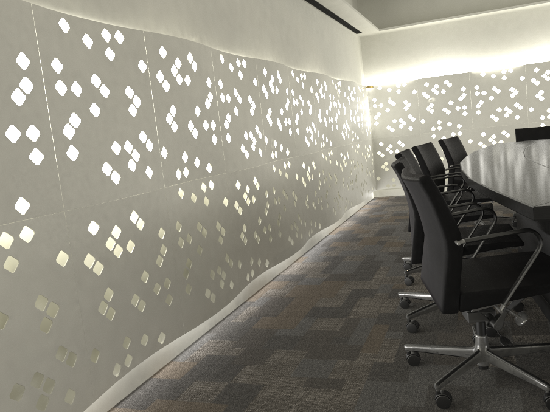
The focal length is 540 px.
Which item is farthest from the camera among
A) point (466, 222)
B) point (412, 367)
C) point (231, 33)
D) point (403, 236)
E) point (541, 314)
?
point (403, 236)

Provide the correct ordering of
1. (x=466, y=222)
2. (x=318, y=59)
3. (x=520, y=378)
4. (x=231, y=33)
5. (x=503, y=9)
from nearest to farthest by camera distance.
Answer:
(x=520, y=378)
(x=466, y=222)
(x=231, y=33)
(x=318, y=59)
(x=503, y=9)

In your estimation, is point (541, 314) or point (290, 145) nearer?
point (541, 314)

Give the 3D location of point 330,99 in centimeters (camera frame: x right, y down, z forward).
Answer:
(50, -97, 490)

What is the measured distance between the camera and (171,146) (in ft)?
7.82

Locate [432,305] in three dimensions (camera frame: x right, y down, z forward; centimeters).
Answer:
(72, 45, 244)

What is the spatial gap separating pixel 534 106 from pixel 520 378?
5.04m

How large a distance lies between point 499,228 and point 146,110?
5.43 ft

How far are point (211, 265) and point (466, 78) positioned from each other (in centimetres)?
471

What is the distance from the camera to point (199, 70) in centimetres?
262

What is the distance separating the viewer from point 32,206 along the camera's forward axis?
1.65 meters

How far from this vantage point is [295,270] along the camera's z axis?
12.1 feet

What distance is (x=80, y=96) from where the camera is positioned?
1.85 m

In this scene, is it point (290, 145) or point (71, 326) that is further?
point (290, 145)

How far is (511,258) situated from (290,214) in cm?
194

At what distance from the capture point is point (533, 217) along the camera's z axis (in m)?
1.47

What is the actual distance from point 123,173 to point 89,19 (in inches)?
22.9

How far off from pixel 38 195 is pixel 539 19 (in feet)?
19.8

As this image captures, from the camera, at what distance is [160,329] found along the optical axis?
7.34ft

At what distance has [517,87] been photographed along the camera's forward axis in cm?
603

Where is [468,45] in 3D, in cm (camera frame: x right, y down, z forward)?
(227, -188, 626)

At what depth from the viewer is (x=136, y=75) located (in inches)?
85.2

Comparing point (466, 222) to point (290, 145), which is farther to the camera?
point (290, 145)
